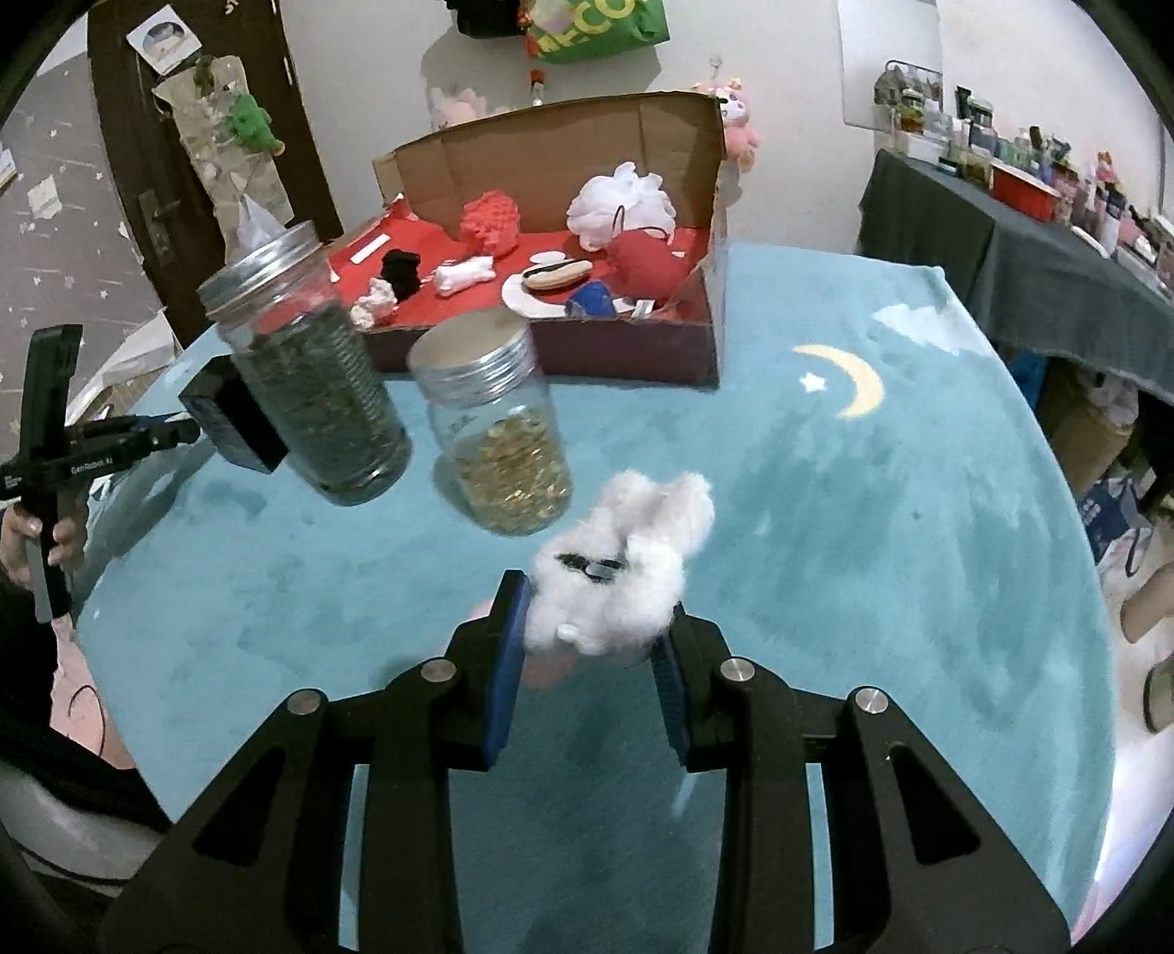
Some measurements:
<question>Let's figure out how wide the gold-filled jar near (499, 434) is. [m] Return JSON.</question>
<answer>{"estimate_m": 0.043}</answer>
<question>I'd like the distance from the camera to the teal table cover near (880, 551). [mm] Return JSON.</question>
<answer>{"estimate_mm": 141}</answer>
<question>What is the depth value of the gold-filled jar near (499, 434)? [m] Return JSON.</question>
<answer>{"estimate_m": 0.144}</answer>
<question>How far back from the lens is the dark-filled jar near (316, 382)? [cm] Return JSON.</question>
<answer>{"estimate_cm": 16.0}</answer>
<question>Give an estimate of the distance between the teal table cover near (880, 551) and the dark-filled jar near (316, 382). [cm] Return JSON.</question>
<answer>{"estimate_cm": 23.0}</answer>
